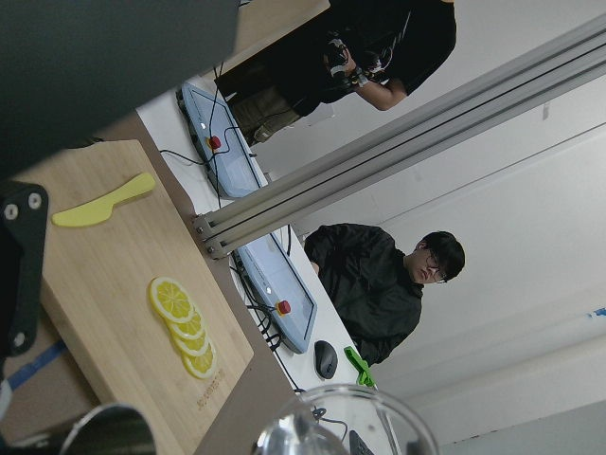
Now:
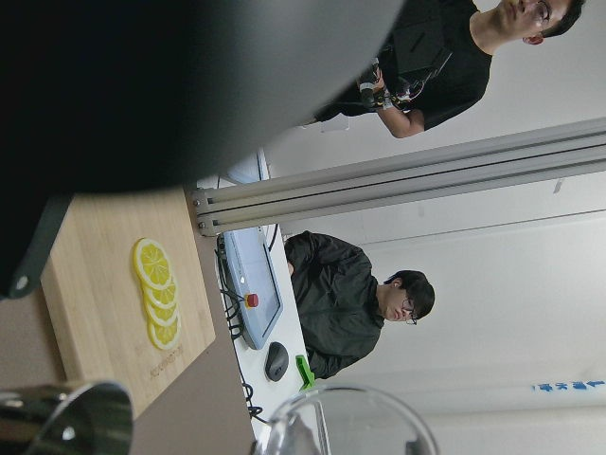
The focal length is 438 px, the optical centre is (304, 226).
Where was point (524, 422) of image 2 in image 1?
[589, 352]
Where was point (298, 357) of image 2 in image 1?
[347, 349]
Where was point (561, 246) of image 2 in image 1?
[577, 169]
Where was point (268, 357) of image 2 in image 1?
[316, 357]
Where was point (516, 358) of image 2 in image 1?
[564, 291]
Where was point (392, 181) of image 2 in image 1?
[380, 154]
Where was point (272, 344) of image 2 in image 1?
[316, 344]
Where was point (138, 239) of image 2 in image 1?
[150, 280]
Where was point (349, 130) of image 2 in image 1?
[336, 116]
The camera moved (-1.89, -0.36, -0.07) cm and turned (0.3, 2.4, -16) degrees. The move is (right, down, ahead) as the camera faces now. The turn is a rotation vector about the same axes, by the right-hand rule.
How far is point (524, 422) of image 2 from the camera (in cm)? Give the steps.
In image 1: (589, 352)
Lens distortion: small
Corrected for the turn = (589, 352) rotated by (-0.3, -2.4, 16) degrees = (520, 421)
Shift in x = 520 - 524 = -4 px, too small to triangulate
Estimated depth: about 225.8 cm
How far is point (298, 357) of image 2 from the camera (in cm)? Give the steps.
In image 1: (347, 349)
Lens distortion: small
Corrected for the turn = (347, 349) rotated by (-0.3, -2.4, 16) degrees = (293, 356)
Shift in x = 293 - 298 = -5 px, too small to triangulate
Estimated depth: about 132.8 cm
